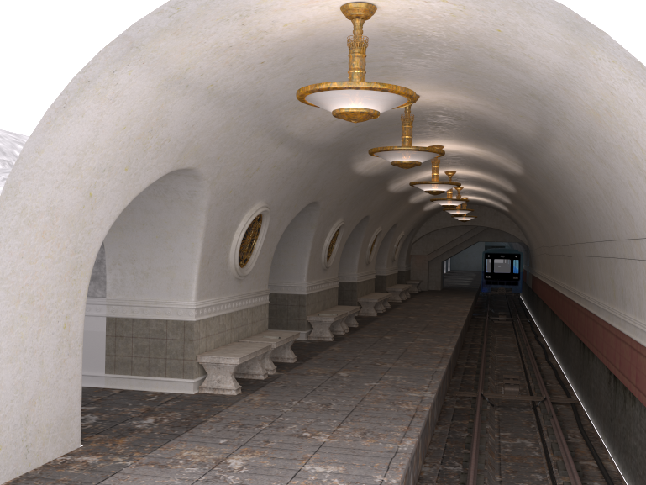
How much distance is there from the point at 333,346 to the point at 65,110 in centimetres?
987

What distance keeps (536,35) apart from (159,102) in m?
3.29

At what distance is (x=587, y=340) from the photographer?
13.5m

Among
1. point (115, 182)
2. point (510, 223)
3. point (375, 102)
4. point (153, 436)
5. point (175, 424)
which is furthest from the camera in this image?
point (510, 223)

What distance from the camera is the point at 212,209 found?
382 inches

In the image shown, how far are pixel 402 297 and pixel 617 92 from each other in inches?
919

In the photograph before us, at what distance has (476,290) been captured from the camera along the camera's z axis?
120ft

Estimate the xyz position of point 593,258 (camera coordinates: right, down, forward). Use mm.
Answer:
(4458, 263, 12192)

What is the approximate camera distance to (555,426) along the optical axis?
12.3 metres

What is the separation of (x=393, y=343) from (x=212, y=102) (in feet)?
30.1

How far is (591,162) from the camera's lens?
327 inches

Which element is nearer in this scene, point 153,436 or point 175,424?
point 153,436

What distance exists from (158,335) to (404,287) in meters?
18.7

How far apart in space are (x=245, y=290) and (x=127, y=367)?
2.48 metres

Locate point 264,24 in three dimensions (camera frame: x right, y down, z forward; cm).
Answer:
(-50, -184, 636)

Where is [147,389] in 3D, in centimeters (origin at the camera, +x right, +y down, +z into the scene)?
(-237, 198, 1006)

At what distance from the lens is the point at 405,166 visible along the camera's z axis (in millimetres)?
9727

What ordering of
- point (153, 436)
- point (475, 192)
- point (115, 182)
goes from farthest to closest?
point (475, 192) > point (153, 436) > point (115, 182)

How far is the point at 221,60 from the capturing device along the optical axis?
6741 mm

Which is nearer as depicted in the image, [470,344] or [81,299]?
[81,299]

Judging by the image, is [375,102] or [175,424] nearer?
[375,102]

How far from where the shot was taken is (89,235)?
23.2 feet

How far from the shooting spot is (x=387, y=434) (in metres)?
7.96
